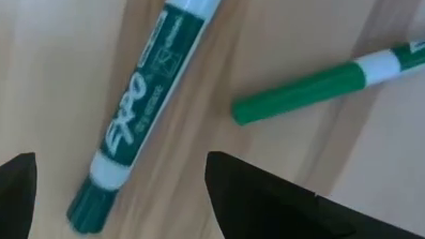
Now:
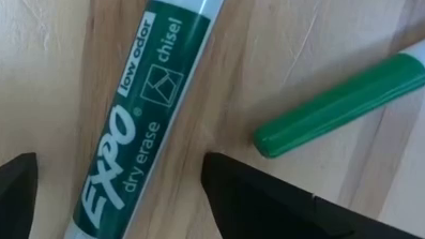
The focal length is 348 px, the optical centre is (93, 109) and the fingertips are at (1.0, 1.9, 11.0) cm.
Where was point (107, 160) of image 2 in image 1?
[125, 109]
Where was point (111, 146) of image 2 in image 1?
[129, 100]
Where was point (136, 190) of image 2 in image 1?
[142, 131]
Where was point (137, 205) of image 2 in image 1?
[143, 143]
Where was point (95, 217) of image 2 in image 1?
[113, 147]
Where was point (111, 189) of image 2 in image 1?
[126, 128]
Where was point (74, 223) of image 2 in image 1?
[99, 151]
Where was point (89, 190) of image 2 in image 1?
[111, 128]
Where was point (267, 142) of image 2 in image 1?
[241, 110]
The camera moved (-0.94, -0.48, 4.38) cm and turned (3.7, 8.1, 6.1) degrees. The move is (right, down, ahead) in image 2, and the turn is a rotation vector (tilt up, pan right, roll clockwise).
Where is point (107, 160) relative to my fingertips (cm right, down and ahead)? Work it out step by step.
Same point in image 1: (125, 109)
Lens distortion: small
With the camera's turn undone = (125, 109) rotated by (-3.7, -8.1, -6.1) degrees = (77, 131)
Parallax in x = 77 - 107 = -30 px
Pixels from centre = 77 - 93 = -16 px
Depth = (focal length · move right - pixels from centre · move ahead) / parallax = (348 · (-0.94) - (-16) · 4.38) / (-30) = (-327.12 - (-70.08)) / (-30) = -257.04 / (-30) = 8.6 cm
Right of the camera = (x - centre x) · depth / focal length = (107 - 93) · 8.6 / 348 = 0.3 cm
Down from the camera = (y - centre y) · depth / focal length = (160 - 109) · 8.6 / 348 = 1.3 cm
Offset = (right, down, depth) - fingertips = (0.3, 1.3, 8.6) - (1.0, 1.9, 11.0) = (-0.7, -0.6, -2.4) cm
Would closing now pinch that exact spot? maybe
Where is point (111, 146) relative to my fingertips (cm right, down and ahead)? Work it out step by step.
Same point in image 1: (129, 100)
Lens distortion: small
With the camera's turn undone = (129, 100) rotated by (-3.7, -8.1, -6.1) degrees = (80, 121)
Parallax in x = 80 - 111 = -31 px
Pixels from centre = 80 - 93 = -13 px
Depth = (focal length · move right - pixels from centre · move ahead) / parallax = (348 · (-0.94) - (-13) · 4.38) / (-31) = (-327.12 - (-56.94)) / (-31) = -270.18 / (-31) = 8.7 cm
Right of the camera = (x - centre x) · depth / focal length = (111 - 93) · 8.7 / 348 = 0.5 cm
Down from the camera = (y - centre y) · depth / focal length = (146 - 109) · 8.7 / 348 = 0.9 cm
Offset = (right, down, depth) - fingertips = (0.5, 0.9, 8.7) - (1.0, 1.9, 11.0) = (-0.5, -1.0, -2.3) cm
Would closing now pinch that exact spot? maybe
